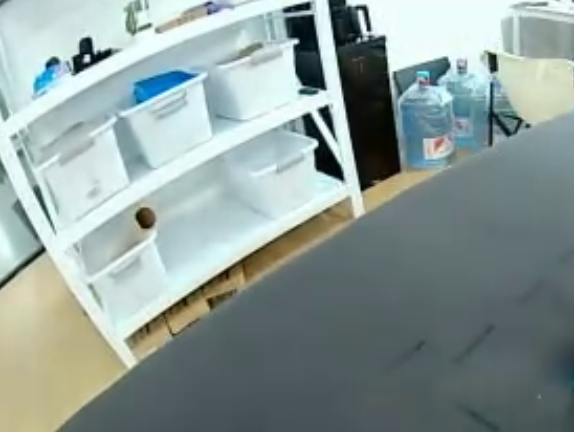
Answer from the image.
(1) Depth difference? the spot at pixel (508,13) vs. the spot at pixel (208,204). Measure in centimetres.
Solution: 36
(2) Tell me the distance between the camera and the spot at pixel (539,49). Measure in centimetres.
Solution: 253
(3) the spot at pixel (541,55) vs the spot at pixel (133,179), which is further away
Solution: spot at pixel (541,55)
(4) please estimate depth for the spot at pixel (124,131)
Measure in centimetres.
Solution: 147
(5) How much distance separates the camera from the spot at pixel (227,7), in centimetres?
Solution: 136
